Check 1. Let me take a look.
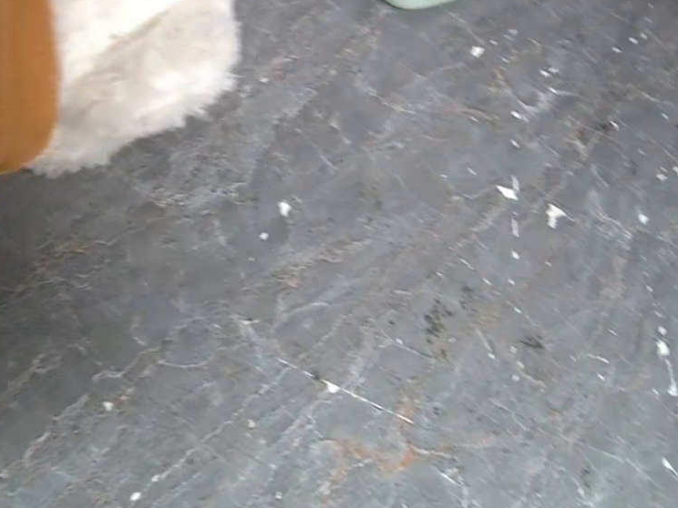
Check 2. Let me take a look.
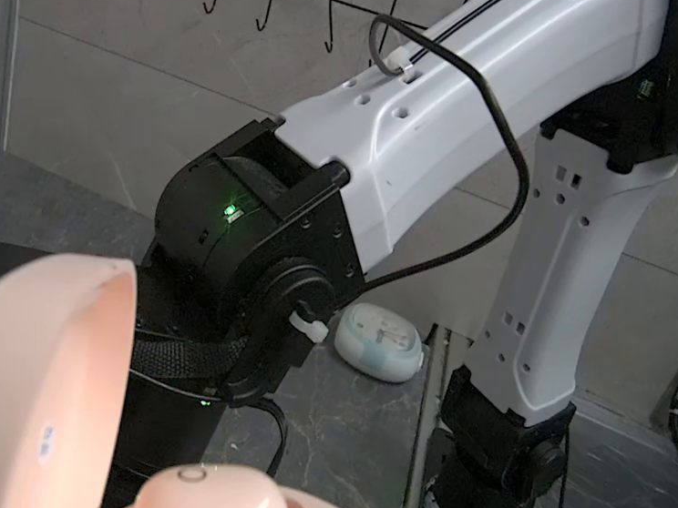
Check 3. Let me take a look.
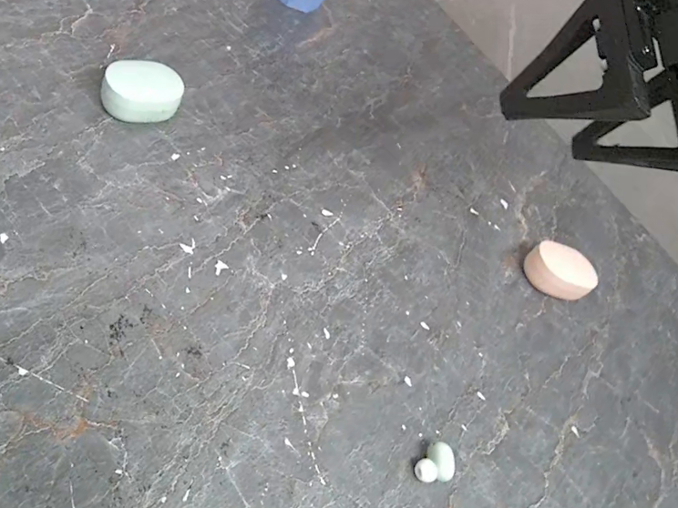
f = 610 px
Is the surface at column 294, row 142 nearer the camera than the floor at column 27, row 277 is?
Nope
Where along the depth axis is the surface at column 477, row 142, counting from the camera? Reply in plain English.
The surface at column 477, row 142 is at a depth of 64.9cm.
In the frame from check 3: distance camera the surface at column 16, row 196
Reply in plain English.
The estimated depth of the surface at column 16, row 196 from the camera is 34.2cm.
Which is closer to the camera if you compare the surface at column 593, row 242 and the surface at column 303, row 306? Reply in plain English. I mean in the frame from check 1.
Between the surface at column 593, row 242 and the surface at column 303, row 306, the lens is nearest to the surface at column 303, row 306.
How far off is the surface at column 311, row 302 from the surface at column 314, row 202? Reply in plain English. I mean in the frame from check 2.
The surface at column 311, row 302 lies at a distance from the surface at column 314, row 202 of about 3.6cm.
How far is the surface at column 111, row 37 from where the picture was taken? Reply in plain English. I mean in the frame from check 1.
The surface at column 111, row 37 appears at a camera distance of 19.3cm.
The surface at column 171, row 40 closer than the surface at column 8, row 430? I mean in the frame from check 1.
Yep
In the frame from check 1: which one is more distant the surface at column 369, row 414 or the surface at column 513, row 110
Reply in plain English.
Between the surface at column 369, row 414 and the surface at column 513, row 110, the one lying at greater depth is the surface at column 513, row 110.
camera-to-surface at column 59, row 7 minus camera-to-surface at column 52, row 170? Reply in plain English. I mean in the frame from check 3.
The surface at column 59, row 7 sits deeper in the scene than the surface at column 52, row 170, by 8.7cm.
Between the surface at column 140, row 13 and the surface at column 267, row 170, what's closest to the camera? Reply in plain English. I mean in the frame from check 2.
Between the surface at column 140, row 13 and the surface at column 267, row 170, the lens is nearest to the surface at column 267, row 170.
